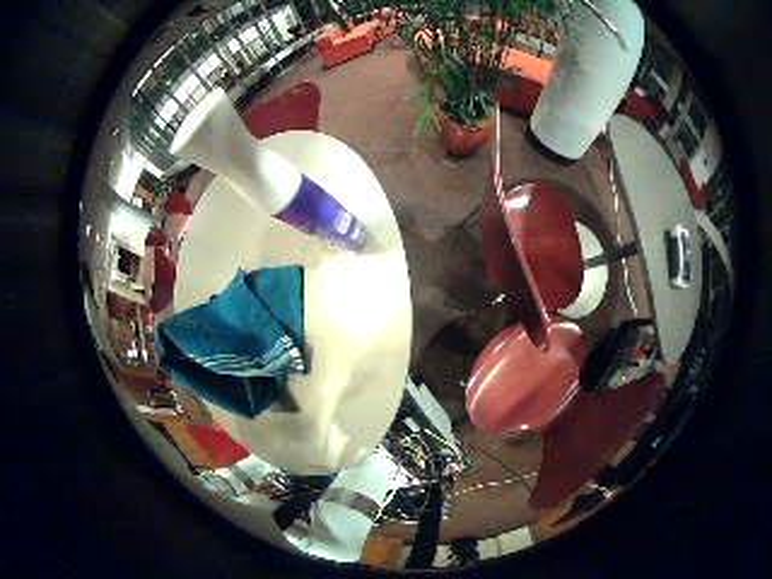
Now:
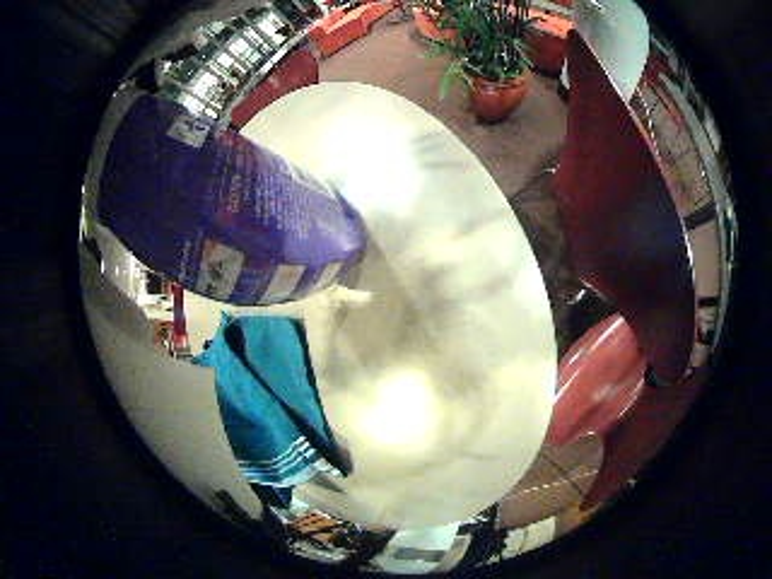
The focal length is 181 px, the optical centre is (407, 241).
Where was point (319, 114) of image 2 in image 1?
[320, 161]
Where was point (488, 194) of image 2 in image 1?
[386, 218]
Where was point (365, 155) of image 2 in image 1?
[342, 194]
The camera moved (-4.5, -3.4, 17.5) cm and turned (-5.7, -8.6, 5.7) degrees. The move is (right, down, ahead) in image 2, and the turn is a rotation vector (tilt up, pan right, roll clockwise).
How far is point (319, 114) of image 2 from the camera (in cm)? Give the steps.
Same point in image 1: (320, 161)
Lens distortion: too large to triangulate
Depth ≈ 17.6 cm
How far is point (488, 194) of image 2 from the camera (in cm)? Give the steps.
Same point in image 1: (386, 218)
Lens distortion: small
Without the rotation = (386, 218) rotated by (5.7, 8.6, -5.7) degrees = (410, 201)
Disparity in x = 410 - 488 = -78 px
Pixels from centre = 410 - 407 = 3 px
Depth = (focal length * move right - pixels from centre * move ahead) / disparity = (181 * (-4.5) - 3 * 17.5) / (-78) = (-814.5 - 52.5) / (-78) = -867 / (-78) = 11.1 cm
